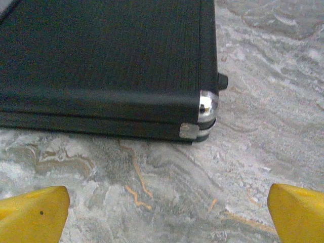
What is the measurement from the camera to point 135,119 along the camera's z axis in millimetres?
143

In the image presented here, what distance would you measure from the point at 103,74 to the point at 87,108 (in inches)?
1.07

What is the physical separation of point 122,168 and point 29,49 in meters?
0.123

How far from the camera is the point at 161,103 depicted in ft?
0.432

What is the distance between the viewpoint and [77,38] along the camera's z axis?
16.4 cm

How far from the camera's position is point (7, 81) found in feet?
0.466

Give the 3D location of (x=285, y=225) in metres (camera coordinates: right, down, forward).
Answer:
(0.050, 0.043, 0.081)

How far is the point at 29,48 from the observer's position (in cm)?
15.9

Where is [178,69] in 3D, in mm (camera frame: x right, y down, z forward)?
(10, -38, 144)

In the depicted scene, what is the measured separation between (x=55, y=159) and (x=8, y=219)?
12.9 centimetres

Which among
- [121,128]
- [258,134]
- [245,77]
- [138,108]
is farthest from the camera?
[245,77]

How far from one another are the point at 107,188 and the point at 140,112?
7.6 cm

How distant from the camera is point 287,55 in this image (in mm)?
239

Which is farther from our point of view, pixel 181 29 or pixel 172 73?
pixel 181 29

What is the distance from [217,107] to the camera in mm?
135

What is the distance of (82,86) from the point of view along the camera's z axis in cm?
13.8

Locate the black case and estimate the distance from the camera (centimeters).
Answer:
[102, 50], 15.6 centimeters
